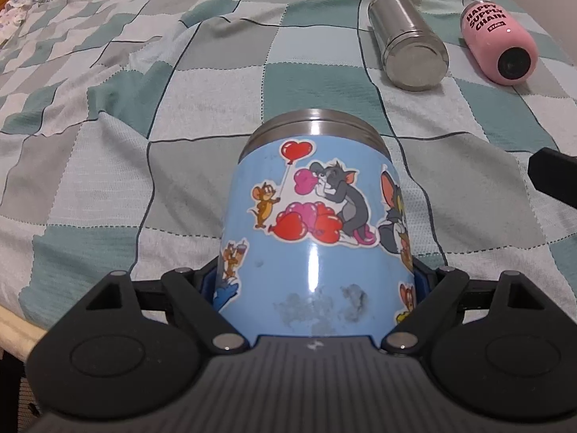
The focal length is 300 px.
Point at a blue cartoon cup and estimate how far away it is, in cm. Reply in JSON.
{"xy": [316, 258], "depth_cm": 8.7}
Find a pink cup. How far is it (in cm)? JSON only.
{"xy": [504, 48], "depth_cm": 26.2}
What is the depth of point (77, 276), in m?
0.142
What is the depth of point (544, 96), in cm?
29.0
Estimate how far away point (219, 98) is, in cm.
25.0
